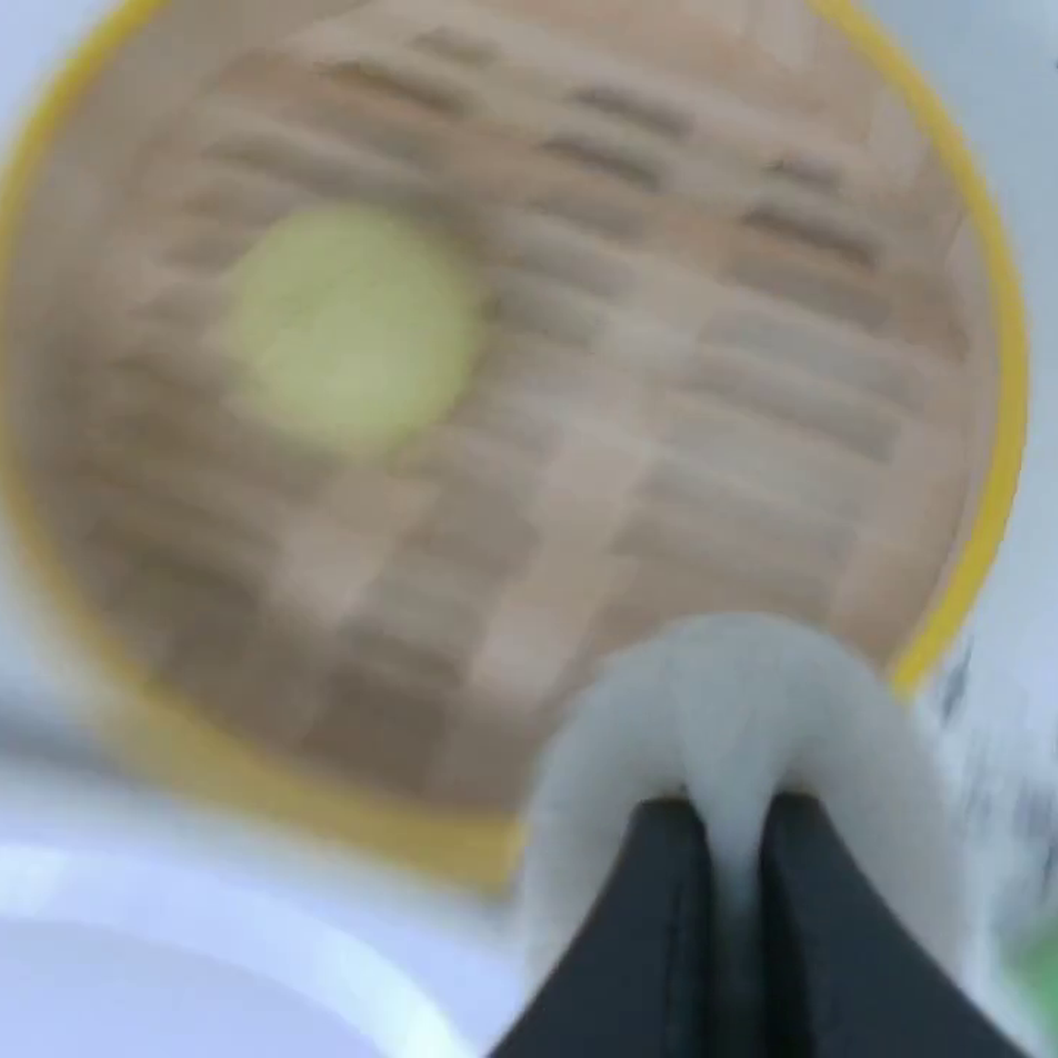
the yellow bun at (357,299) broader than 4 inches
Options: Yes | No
No
